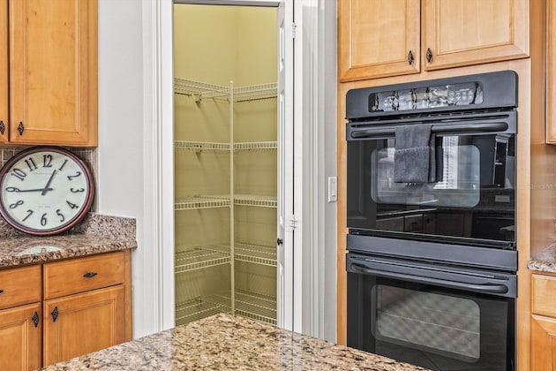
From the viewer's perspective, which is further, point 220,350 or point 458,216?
point 458,216

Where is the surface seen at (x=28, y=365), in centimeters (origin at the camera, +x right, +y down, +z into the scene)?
(-108, 78, 214)

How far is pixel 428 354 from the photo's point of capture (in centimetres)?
215

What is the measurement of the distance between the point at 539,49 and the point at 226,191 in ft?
7.61

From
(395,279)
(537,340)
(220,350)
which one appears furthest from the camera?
(395,279)

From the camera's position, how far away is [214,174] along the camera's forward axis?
3.65 m

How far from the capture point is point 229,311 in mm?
3693

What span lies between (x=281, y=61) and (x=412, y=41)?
0.61 metres

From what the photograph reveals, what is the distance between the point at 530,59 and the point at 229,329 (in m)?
1.65

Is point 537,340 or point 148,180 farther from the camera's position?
point 148,180

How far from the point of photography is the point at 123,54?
257cm

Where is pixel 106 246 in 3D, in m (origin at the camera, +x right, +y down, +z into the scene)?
(-0.84, 0.30, 2.41)

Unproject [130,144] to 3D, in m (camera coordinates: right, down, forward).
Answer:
(-0.76, -0.21, 2.54)

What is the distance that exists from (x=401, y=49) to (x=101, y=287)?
1821mm

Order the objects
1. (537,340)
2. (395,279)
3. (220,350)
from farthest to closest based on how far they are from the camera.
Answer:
(395,279) → (537,340) → (220,350)

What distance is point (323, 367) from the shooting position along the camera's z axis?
827 millimetres

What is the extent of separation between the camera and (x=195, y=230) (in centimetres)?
352

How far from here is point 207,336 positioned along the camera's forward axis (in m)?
0.98

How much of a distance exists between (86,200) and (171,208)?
64 cm

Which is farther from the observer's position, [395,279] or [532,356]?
[395,279]

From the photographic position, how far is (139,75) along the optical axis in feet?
8.07

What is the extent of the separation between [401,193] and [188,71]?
1912 millimetres

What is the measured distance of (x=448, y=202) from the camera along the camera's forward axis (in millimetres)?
2124
